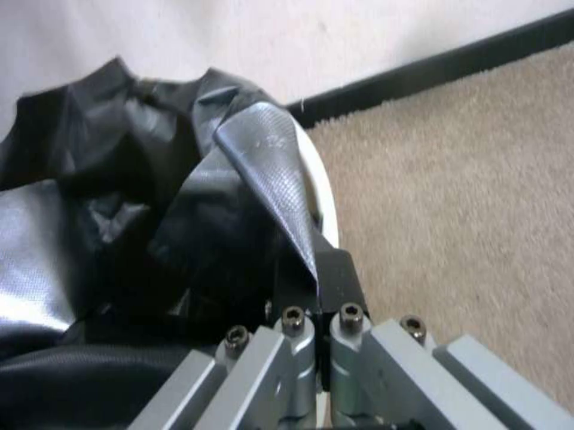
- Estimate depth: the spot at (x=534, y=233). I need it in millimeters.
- approx. 403 mm
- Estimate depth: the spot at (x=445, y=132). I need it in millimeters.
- approx. 511 mm
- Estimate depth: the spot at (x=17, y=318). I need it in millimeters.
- approx. 150 mm
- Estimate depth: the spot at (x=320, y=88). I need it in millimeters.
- approx. 543 mm
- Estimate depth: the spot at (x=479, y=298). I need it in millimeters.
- approx. 382 mm
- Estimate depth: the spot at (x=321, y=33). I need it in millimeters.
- approx. 473 mm
